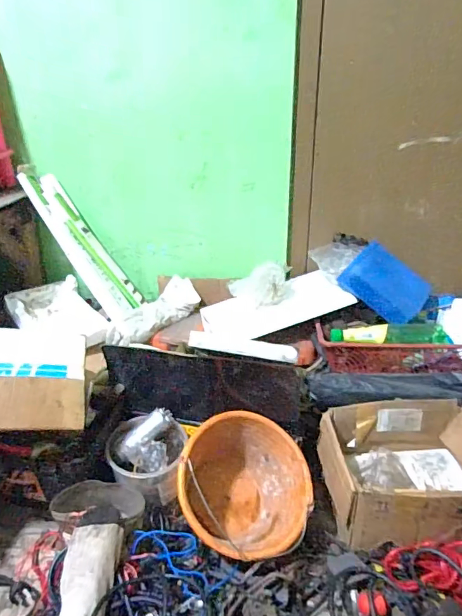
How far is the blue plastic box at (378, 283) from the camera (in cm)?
98.1
